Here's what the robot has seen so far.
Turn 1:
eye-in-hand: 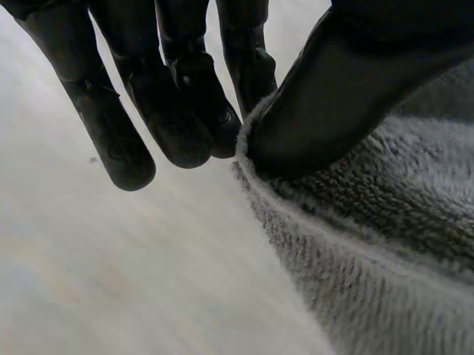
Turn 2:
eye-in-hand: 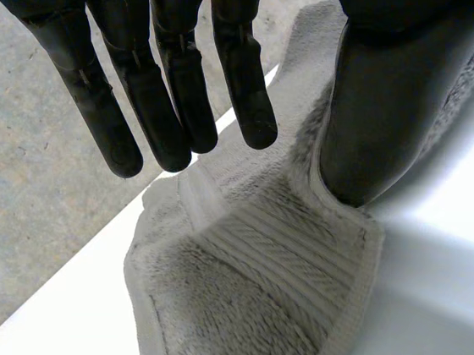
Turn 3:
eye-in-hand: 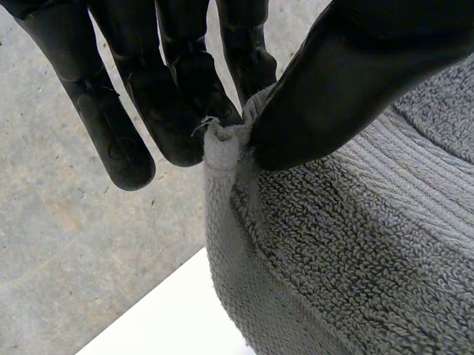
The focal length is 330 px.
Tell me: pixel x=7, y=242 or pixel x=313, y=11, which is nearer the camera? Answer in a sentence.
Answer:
The nearer to the camera, of pixel x=7, y=242 and pixel x=313, y=11, is pixel x=7, y=242.
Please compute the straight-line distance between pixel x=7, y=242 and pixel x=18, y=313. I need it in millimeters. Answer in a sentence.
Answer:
The segment joining pixel x=7, y=242 and pixel x=18, y=313 has a length of 89 mm.
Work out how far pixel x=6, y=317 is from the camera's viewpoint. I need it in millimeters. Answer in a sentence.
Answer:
Seen from the camera, pixel x=6, y=317 lies at a depth of 395 mm.
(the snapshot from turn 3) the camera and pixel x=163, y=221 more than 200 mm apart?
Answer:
Yes
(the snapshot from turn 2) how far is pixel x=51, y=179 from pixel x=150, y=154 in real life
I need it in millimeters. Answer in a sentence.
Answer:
Pixel x=150, y=154 and pixel x=51, y=179 sit about 156 mm from each other.
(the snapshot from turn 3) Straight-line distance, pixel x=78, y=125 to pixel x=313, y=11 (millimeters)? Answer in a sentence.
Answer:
From pixel x=78, y=125 to pixel x=313, y=11 it is 457 mm.
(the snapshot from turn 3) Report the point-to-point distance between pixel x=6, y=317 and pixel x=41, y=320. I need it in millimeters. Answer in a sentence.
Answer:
The distance from pixel x=6, y=317 to pixel x=41, y=320 is 40 mm.
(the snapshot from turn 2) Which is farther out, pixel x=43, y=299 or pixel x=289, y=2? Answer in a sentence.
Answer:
Of pixel x=43, y=299 and pixel x=289, y=2, the camera is farther from pixel x=289, y=2.
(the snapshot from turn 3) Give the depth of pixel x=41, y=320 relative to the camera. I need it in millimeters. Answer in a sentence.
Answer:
Pixel x=41, y=320 appears at a camera distance of 410 mm.
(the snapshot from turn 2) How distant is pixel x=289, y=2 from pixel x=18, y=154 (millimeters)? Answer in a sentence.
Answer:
As the crow flies, pixel x=18, y=154 to pixel x=289, y=2 is 574 mm.
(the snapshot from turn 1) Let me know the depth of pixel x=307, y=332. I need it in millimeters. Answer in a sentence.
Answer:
In camera coordinates, pixel x=307, y=332 has a depth of 503 mm.
